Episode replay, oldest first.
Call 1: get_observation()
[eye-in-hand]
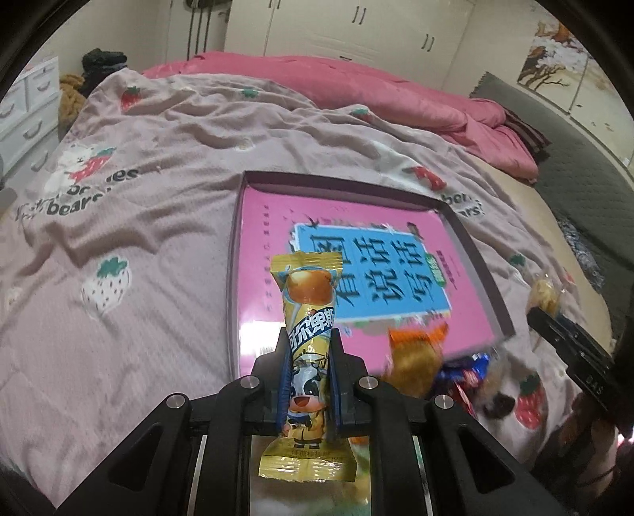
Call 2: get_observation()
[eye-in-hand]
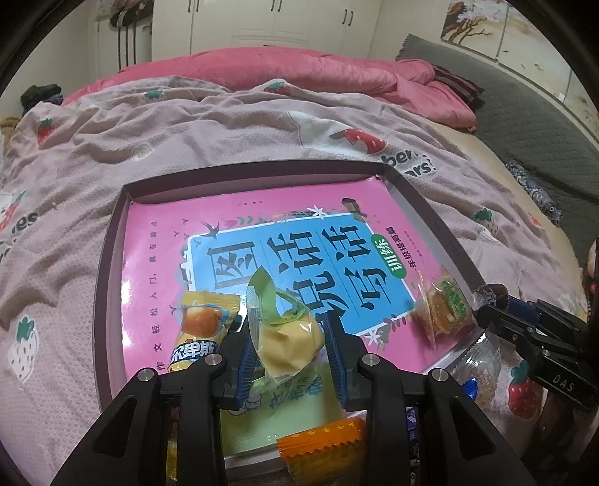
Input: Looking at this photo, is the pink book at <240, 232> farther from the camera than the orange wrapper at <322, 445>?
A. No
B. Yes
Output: B. Yes
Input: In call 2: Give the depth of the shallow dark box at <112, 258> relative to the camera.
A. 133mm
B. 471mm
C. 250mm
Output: A. 133mm
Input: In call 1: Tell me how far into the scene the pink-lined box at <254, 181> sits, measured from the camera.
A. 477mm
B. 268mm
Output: B. 268mm
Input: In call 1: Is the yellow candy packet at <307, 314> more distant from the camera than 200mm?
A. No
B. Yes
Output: A. No
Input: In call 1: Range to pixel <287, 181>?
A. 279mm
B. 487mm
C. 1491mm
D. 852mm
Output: A. 279mm
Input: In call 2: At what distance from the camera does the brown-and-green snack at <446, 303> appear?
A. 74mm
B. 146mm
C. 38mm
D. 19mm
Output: B. 146mm
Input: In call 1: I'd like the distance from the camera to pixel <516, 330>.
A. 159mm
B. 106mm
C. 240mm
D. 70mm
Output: C. 240mm
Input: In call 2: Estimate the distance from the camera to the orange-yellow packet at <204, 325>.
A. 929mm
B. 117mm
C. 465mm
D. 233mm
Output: B. 117mm
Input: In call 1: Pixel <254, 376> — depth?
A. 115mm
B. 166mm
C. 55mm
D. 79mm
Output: D. 79mm
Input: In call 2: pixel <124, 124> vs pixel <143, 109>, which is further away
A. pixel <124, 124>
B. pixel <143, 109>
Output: B. pixel <143, 109>
